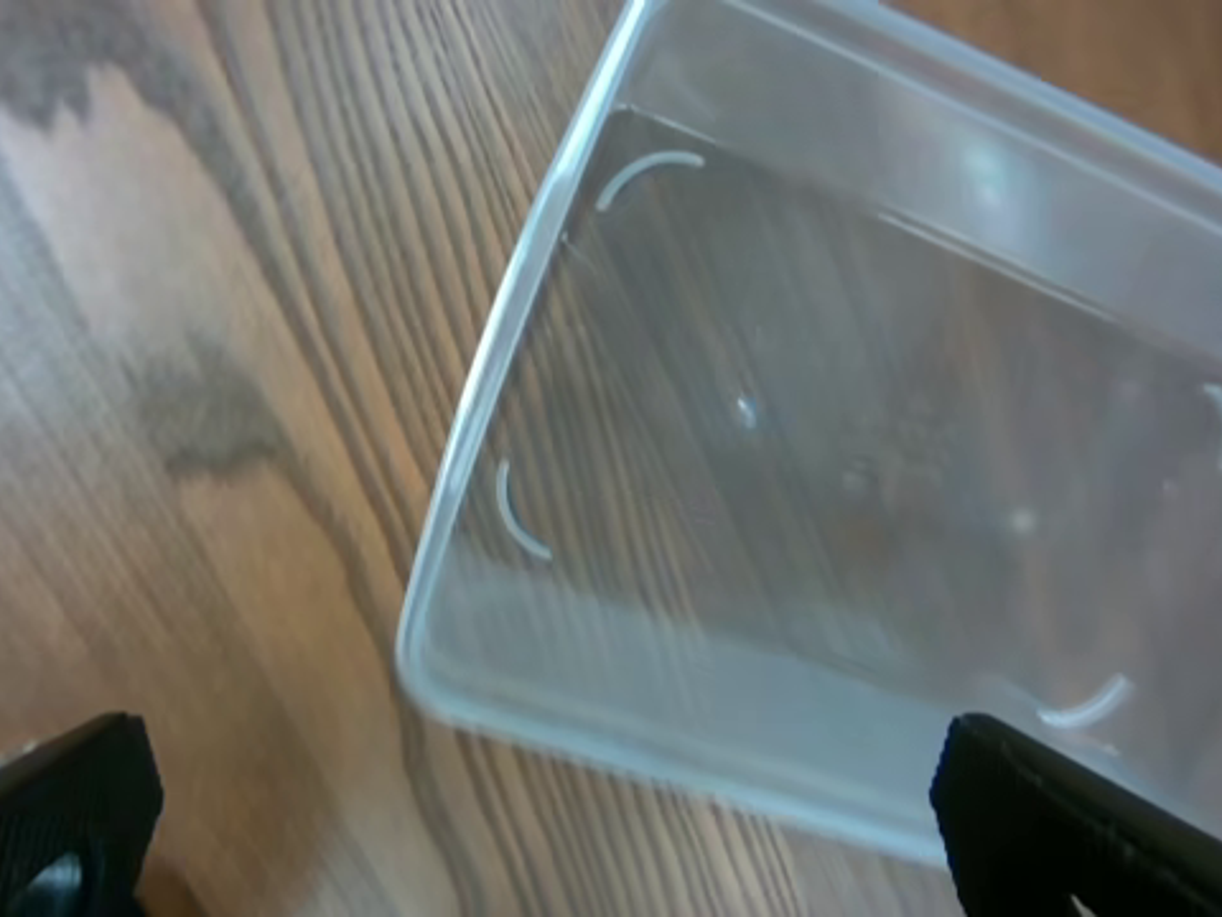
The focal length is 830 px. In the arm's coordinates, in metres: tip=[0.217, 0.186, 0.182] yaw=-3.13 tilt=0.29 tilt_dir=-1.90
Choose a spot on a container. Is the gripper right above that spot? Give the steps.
Container: pixel (905, 454)
Going straight down, the gripper lands at: (495, 456)
Offset right in the image ≈ 0.151 m
Offset up in the image ≈ -0.001 m
Image right, in the arm's axes = (cos(yaw), sin(yaw)) = (cos(-3.13), sin(-3.13)) = (-1.000, -0.012)
Image up, in the arm's axes = (-sin(yaw), cos(yaw)) = (0.012, -1.000)
Move = offset right · image right + offset up · image up = 0.151 · (-1.000, -0.012) + (-0.001) · (0.012, -1.000) = (-0.151, -0.001) m
Target = tip + move = (0.217, 0.186) + (-0.151, -0.001) = (0.066, 0.185) m
Distance to move = √((-0.151)² + (-0.001)²) = 0.151 m
Lined up (within 0.02 m)? 0.151 ≥ 0.02, so no
